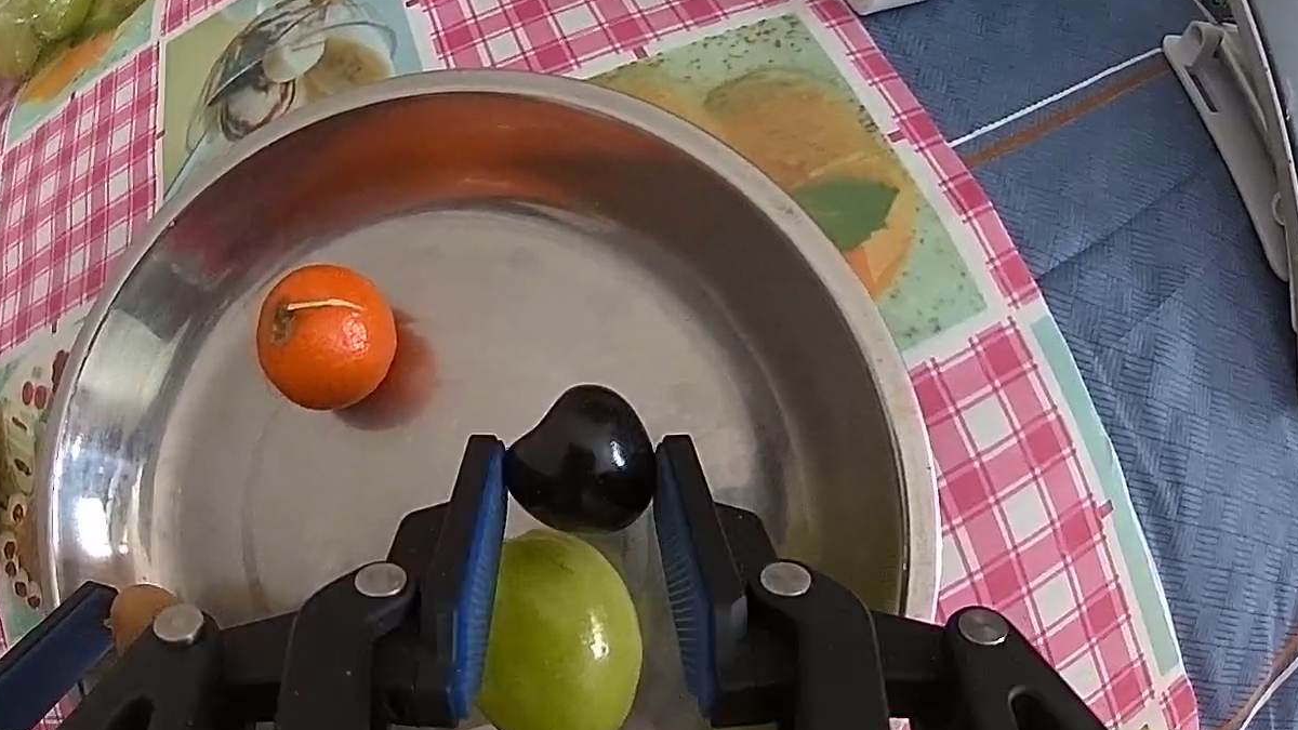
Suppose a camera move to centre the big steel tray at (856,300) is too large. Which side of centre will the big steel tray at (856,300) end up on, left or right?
Left.
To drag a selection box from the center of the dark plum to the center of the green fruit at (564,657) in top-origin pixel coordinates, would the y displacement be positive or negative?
Positive.
